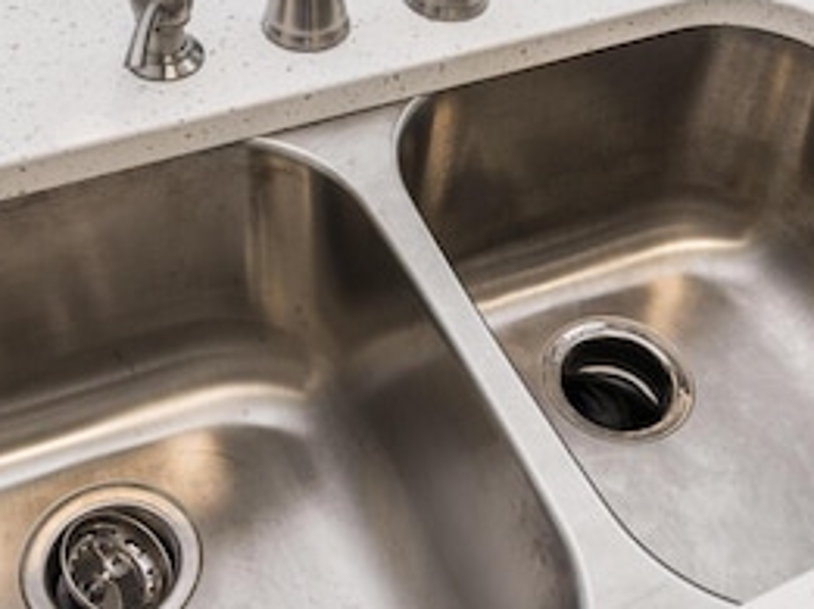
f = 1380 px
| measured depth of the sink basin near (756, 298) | 90.4 cm |
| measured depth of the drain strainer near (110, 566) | 77.0 cm |
